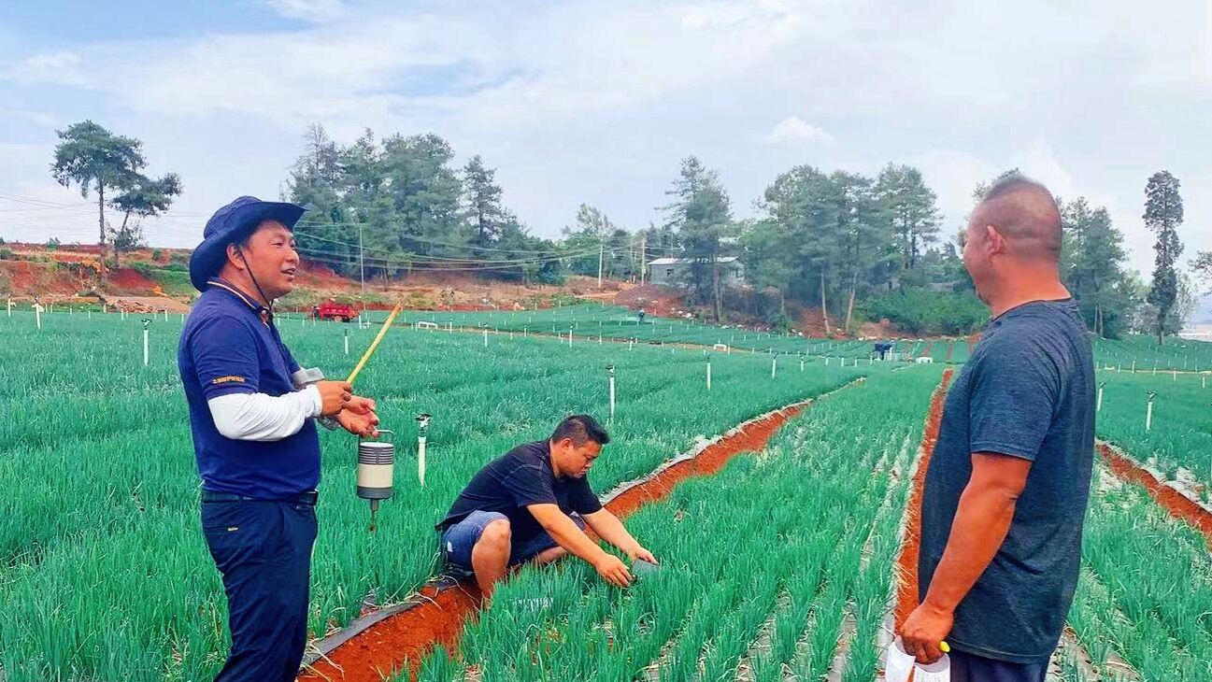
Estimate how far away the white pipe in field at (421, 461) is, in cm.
567.6
